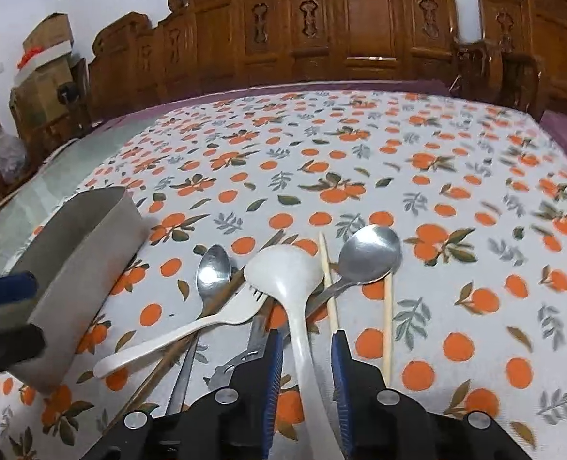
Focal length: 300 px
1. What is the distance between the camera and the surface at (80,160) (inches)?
25.3 inches
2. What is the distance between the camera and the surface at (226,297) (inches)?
8.1 inches
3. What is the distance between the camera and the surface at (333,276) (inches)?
8.2 inches
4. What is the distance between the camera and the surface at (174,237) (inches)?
11.0 inches
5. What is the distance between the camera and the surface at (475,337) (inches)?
5.8 inches
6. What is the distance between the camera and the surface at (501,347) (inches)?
5.4 inches
